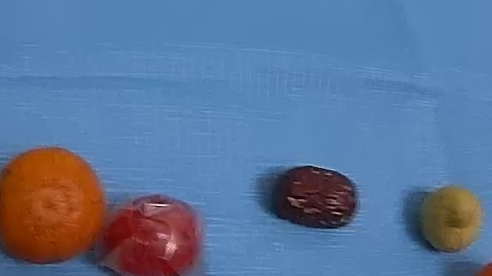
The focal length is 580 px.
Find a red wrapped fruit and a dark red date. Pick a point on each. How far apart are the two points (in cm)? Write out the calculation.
Red wrapped fruit: pixel (154, 237), depth ~ 17.6 cm
Dark red date: pixel (316, 197), depth ~ 20.7 cm
Gap across the image ~ 5.8 cm
Depth gap = 20.7 - 17.6 = 3.1 cm
Total distance = sqrt(gap across the image**2 + depth gap**2) = sqrt(5.8**2 + 3.1**2) = 6.6 cm
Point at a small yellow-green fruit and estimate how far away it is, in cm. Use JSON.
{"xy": [450, 218], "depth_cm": 21.3}
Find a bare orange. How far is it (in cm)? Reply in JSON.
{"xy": [47, 216], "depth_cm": 17.2}
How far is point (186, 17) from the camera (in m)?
0.251
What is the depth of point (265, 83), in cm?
24.1
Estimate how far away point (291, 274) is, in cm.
20.7
